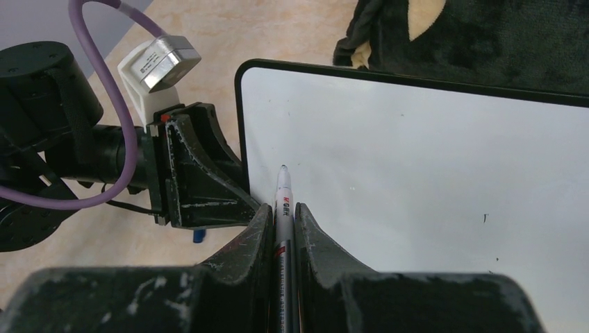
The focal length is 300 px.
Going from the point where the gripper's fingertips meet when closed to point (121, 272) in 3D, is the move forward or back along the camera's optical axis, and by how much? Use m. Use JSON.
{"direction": "back", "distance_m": 0.115}

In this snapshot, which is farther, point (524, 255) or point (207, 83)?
point (207, 83)

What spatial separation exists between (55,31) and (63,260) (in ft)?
1.397

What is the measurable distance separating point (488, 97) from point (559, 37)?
0.499 ft

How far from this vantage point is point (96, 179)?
26.8cm

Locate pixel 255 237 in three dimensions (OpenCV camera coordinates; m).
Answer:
(-0.013, 0.022, 0.097)

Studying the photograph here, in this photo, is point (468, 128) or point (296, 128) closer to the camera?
point (468, 128)

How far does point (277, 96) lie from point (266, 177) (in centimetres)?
7.6

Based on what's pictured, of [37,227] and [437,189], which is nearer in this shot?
[437,189]

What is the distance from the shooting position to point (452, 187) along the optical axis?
0.197 metres

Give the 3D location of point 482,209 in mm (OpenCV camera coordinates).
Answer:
(123, 27, 195)

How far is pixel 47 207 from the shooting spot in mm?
217

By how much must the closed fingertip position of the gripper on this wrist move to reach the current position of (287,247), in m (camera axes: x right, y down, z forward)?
(0.002, 0.006, -0.047)

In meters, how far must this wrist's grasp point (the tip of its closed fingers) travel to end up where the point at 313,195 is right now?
0.104

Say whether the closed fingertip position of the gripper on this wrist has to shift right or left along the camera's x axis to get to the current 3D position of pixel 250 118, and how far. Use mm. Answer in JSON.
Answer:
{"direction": "left", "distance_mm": 32}

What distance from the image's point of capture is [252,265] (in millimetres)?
74

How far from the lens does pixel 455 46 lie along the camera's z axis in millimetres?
296

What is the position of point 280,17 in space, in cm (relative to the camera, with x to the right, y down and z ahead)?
(-2.6, -27.0, 53.4)

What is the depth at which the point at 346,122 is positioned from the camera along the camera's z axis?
0.207m

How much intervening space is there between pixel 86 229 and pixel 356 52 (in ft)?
1.480

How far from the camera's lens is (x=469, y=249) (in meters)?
0.213

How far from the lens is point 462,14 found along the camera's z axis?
0.272m

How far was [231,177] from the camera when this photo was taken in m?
0.284

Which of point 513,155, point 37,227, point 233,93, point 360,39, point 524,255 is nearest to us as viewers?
point 513,155

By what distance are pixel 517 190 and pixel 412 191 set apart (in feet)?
0.200

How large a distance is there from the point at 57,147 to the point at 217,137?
13.4cm

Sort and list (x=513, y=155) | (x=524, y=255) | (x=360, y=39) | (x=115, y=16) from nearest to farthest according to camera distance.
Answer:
(x=513, y=155) → (x=524, y=255) → (x=360, y=39) → (x=115, y=16)
